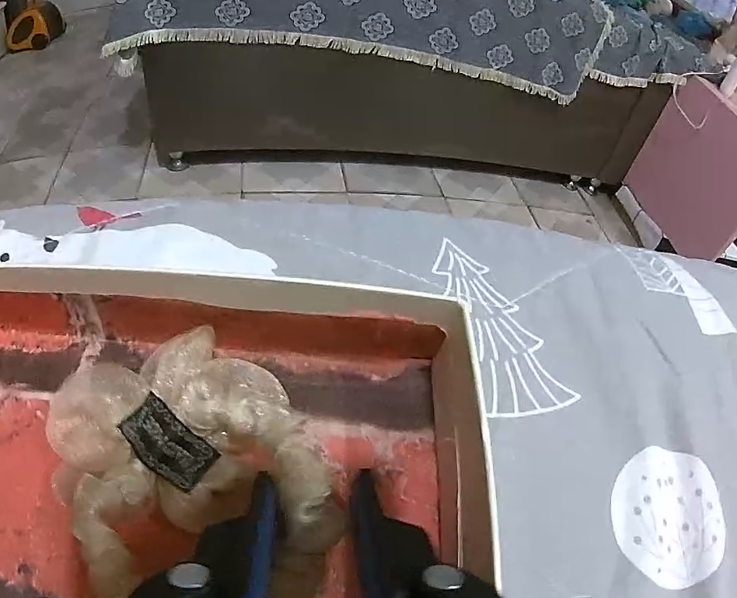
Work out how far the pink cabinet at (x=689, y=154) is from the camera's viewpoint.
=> It's about 128.6cm away.
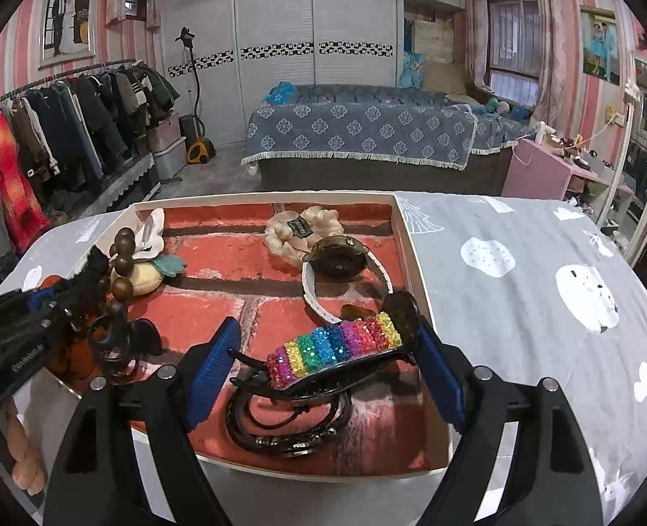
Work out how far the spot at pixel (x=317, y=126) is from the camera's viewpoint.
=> It's about 119.5cm away.
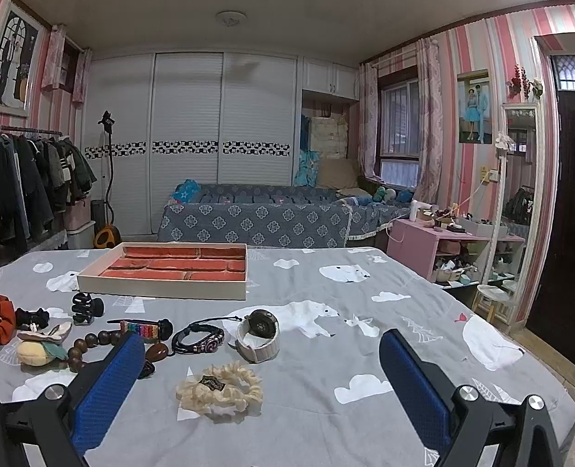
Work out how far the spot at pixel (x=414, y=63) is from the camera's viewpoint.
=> It's about 257.8cm away.
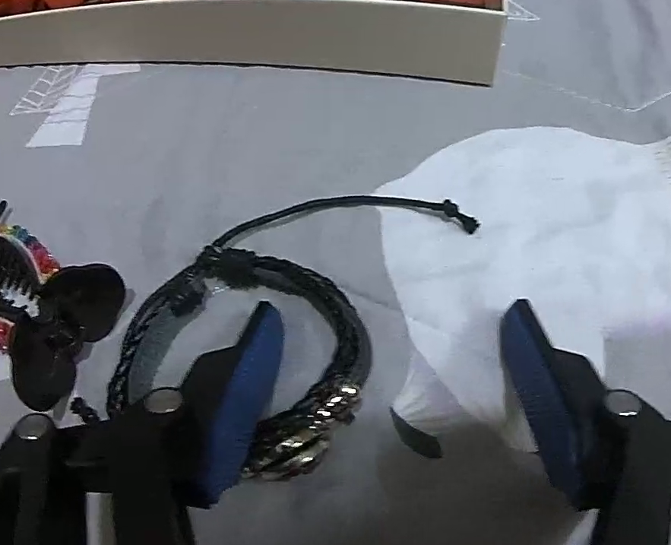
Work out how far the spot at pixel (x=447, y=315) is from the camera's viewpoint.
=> It's about 12.5cm away.
